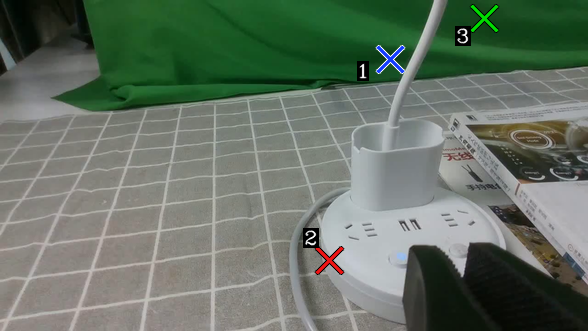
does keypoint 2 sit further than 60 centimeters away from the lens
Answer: No.
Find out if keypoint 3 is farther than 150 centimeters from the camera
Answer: No.
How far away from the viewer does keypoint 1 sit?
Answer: Around 63.6 centimeters.
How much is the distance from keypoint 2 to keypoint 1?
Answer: Somewhere around 42.4 centimeters.
